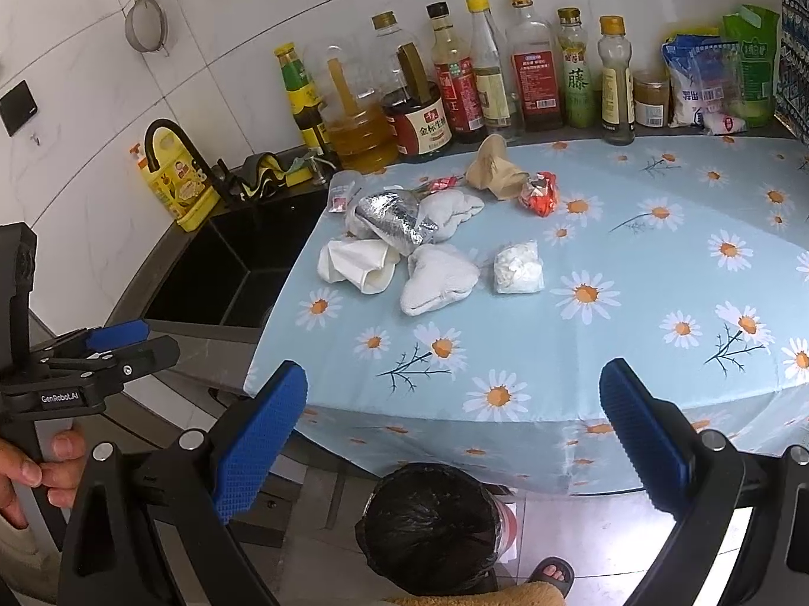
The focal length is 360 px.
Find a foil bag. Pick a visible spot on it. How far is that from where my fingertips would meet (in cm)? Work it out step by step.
Where the fingertips would meet: at (452, 365), depth: about 12.9 cm
Foil bag: at (395, 222), depth: about 38.2 cm
Ahead = object depth - fingertip depth = 38.2 - 12.9 = 25.3 cm
Right of the fingertips: about -5.9 cm
Down from the fingertips: about -8.3 cm
Straight-line distance = sqrt(ahead^2 + right^2 + down^2) = sqrt(25.3^2 + (-5.9)^2 + (-8.3)^2) = 27.3 cm
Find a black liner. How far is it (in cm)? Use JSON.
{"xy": [431, 517], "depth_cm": 59.5}
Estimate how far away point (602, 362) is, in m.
0.29
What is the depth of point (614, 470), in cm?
40.1
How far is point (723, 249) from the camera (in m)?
0.32
